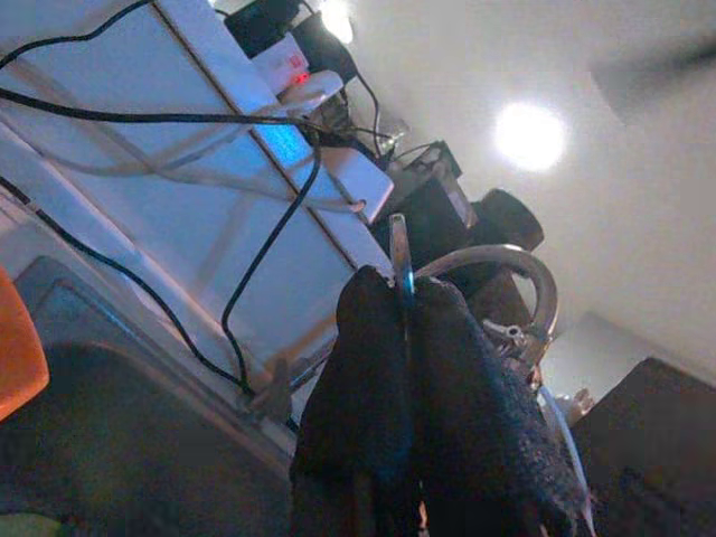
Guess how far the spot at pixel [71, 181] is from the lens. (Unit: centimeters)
41.1 cm
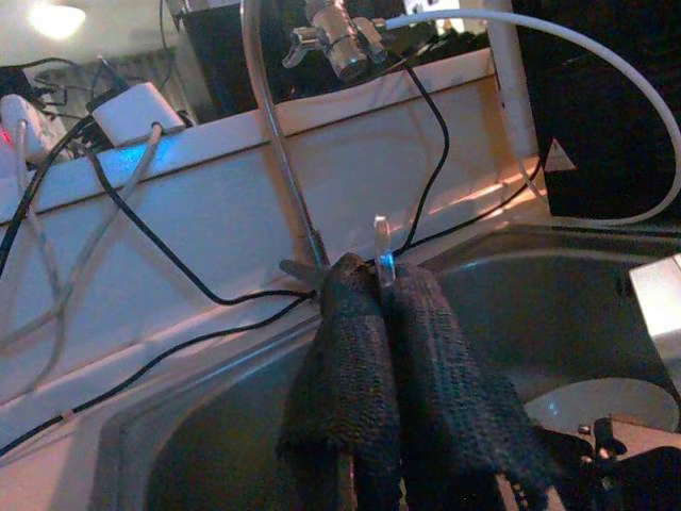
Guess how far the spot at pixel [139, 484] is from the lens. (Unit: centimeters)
31.2 cm
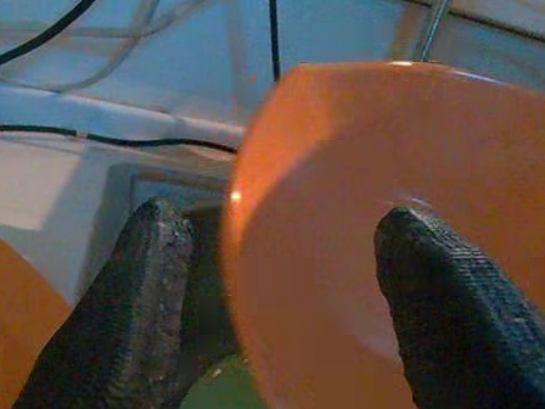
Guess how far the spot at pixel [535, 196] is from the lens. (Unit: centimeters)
25.7 cm
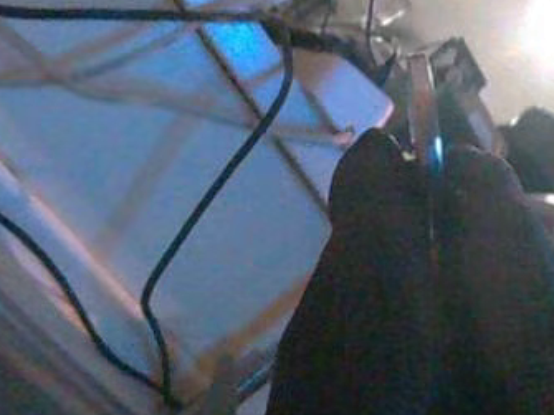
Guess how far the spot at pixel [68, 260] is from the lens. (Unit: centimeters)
50.6 cm
